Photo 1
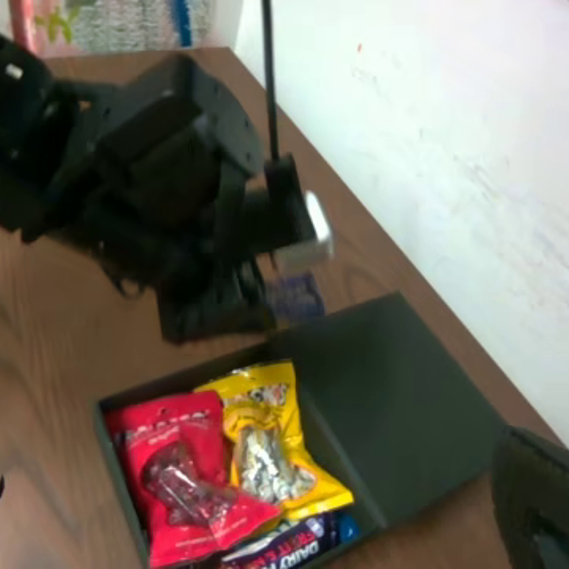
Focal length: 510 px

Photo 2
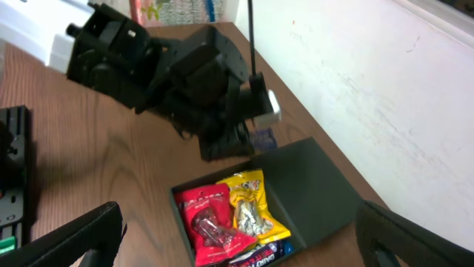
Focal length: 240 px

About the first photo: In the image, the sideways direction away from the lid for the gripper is left.
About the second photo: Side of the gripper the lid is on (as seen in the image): right
